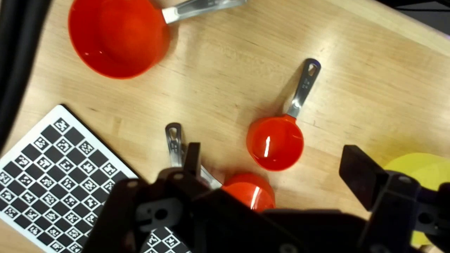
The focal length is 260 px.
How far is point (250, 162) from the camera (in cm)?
34.5
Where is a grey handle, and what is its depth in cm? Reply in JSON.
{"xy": [174, 127], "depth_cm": 32.4}
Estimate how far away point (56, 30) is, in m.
0.287
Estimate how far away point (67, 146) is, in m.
0.333
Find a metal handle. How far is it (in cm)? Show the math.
Position in the image: (311, 69)
Opposite edges: (294, 117), (314, 59)
Span in the image = sqrt((314 - 294)^2 + (117 - 59)^2) = 61 px
Physical span ≈ 7.1 cm
Depth = focal length * physical span / span in the image = 260 * 7.1 / 61 = 30.3 cm
